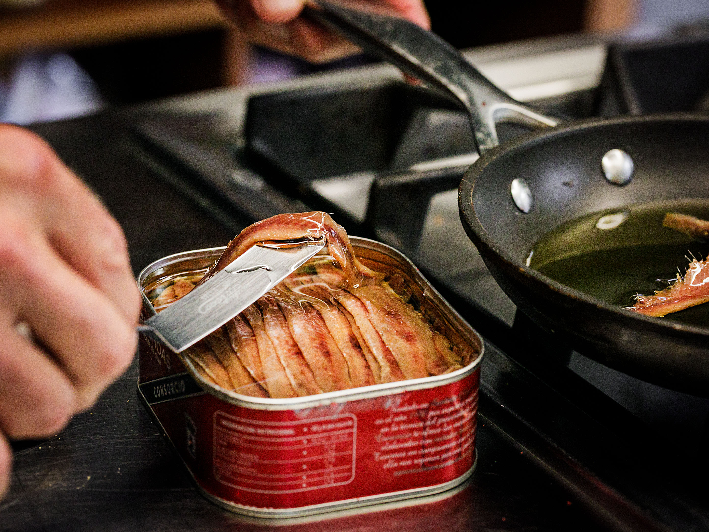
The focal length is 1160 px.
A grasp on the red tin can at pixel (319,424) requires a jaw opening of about 101 millimeters.
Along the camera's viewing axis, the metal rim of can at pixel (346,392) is 404 millimeters out.
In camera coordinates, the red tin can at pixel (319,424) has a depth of 409 millimeters.
